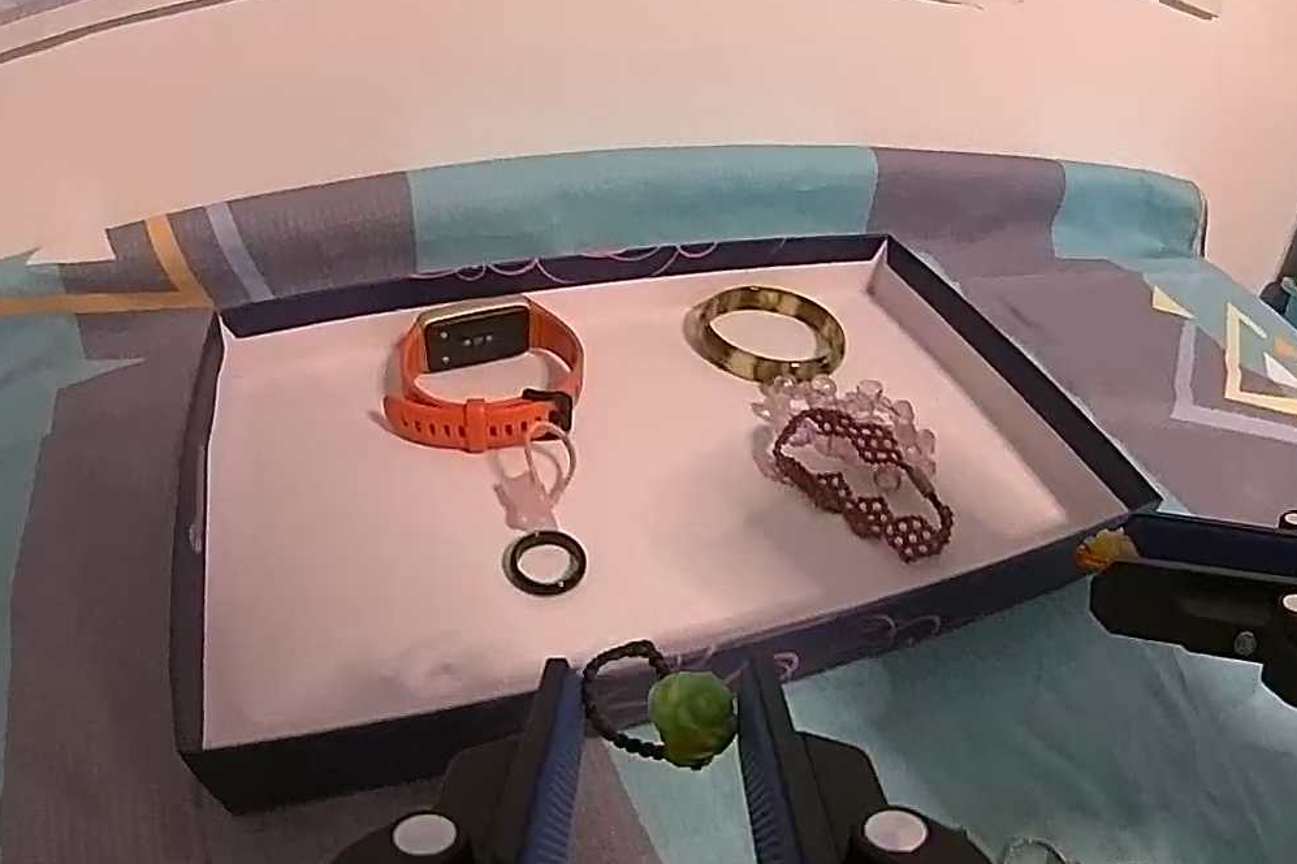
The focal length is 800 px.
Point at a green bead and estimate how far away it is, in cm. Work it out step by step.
Position in the image: (688, 704)
Edges: (675, 673), (713, 757)
Apparent size = √((713 − 675)² + (757 − 673)²) = 92 px
Actual size ≈ 1.5 cm
Depth = focal length × actual size ÷ apparent size = 800 × 1.5 ÷ 92 = 13.0 cm
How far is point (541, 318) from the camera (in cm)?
29.2
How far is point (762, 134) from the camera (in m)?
0.399
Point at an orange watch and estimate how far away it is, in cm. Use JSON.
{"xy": [471, 333], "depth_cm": 28.7}
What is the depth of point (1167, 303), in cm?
42.1
